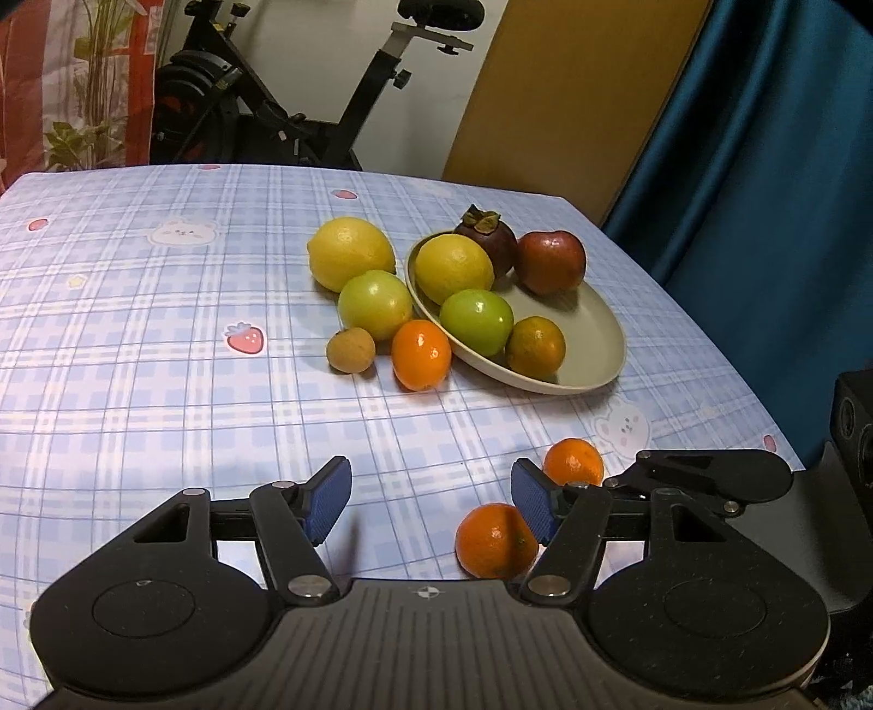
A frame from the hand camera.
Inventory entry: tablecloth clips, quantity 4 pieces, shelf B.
Query: Compute the depth of the green fruit @ (375,304) in camera coordinates. Give it in cm. Round it. Tell me briefly.
Result: About 24 cm.
Query: Hey, how wide's the small brown fruit @ (351,349), in cm? Round it. Tell me briefly.
Result: 3 cm or so.
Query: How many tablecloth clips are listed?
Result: 4 pieces
Query: In this picture, how far from the camera is the orange @ (420,354), in cm? Round it. Tell me briefly.
Result: Close to 24 cm.
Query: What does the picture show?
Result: A black gripper is over a table with a checked cloth, with fruit on it and in a plate, and an exercise bike behind.
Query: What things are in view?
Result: Fruit, a plate, a table, a gripper, a curtain, an exercise bike
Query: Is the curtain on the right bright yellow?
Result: No, the curtain on the right is dark blue-teal.
